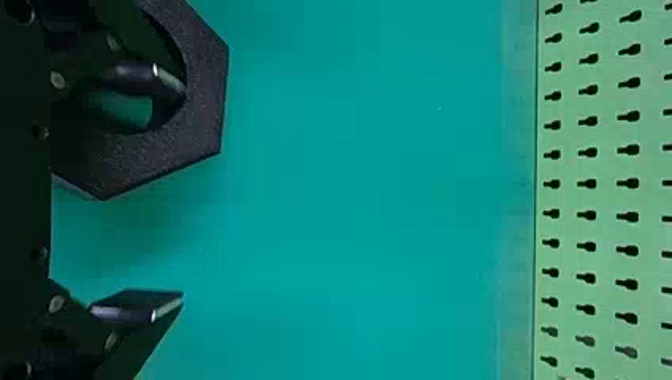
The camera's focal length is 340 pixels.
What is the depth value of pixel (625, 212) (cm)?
50.9 cm
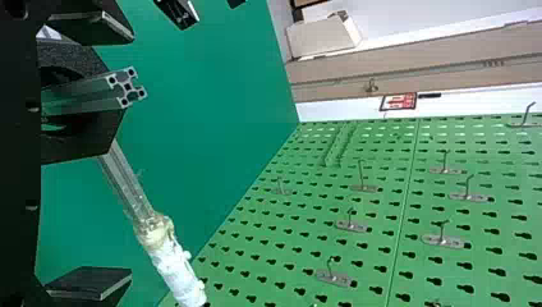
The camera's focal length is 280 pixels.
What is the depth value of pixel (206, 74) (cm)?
79.1 cm
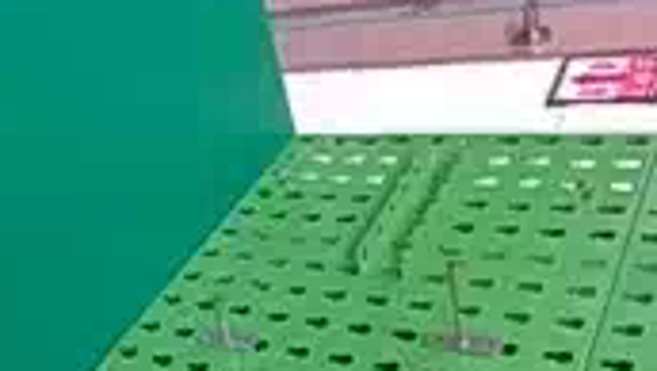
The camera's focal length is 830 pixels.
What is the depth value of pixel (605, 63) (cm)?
160.3 cm
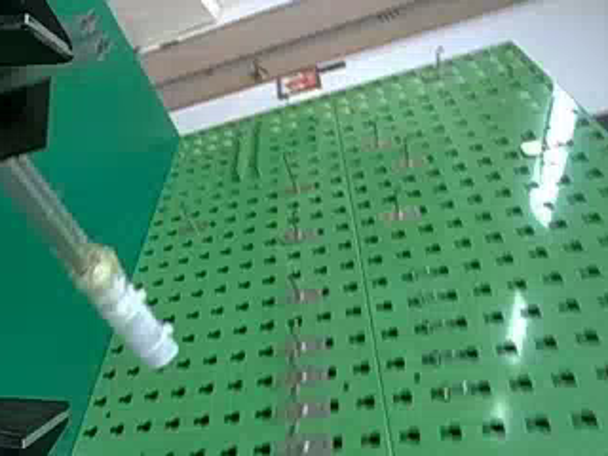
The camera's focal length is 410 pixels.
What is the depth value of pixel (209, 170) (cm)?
111.5 cm
